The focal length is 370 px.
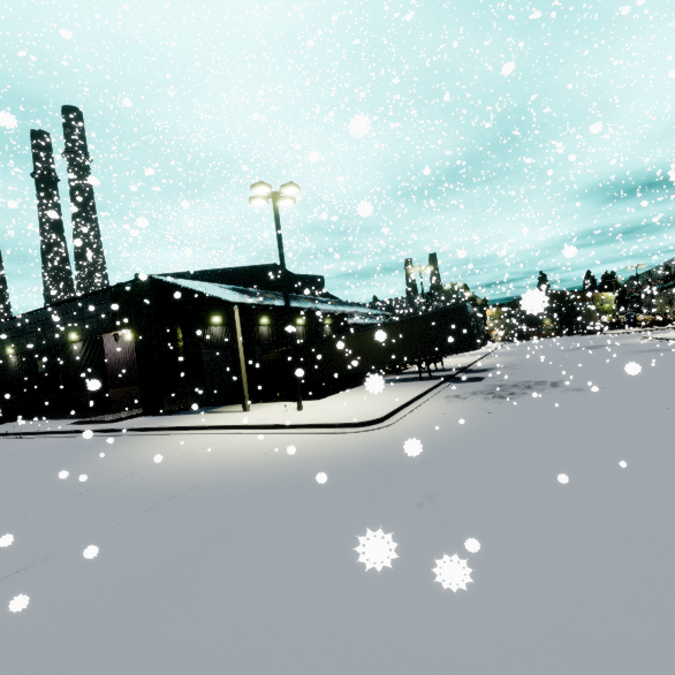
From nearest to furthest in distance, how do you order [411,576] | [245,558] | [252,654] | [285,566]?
1. [252,654]
2. [411,576]
3. [285,566]
4. [245,558]

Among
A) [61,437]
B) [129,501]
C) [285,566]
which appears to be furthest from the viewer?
[61,437]

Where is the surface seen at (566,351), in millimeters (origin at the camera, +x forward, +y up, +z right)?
(34020, -1470, 21448)

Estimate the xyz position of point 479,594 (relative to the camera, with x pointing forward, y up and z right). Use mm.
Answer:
(3770, -2734, 1506)

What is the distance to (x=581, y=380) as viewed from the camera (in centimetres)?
1675

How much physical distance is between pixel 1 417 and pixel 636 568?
40.6 m

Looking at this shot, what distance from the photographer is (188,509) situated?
7192mm

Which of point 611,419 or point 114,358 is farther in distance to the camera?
point 114,358

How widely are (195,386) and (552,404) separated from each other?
63.3 feet

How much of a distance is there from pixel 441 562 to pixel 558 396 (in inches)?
564

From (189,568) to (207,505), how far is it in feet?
7.62

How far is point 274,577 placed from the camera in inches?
180

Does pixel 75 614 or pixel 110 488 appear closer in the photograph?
pixel 75 614

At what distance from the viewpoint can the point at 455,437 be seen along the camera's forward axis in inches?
393

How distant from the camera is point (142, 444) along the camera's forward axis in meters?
14.6

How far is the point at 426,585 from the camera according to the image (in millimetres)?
4031

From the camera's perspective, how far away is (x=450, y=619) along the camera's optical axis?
138 inches

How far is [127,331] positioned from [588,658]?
24.5 meters

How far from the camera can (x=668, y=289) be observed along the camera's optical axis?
64.0 m

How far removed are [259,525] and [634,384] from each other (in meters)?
15.6

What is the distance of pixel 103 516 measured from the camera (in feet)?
24.3

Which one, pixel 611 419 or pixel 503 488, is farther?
pixel 611 419

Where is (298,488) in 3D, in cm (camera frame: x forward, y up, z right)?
(754, -316, -79)
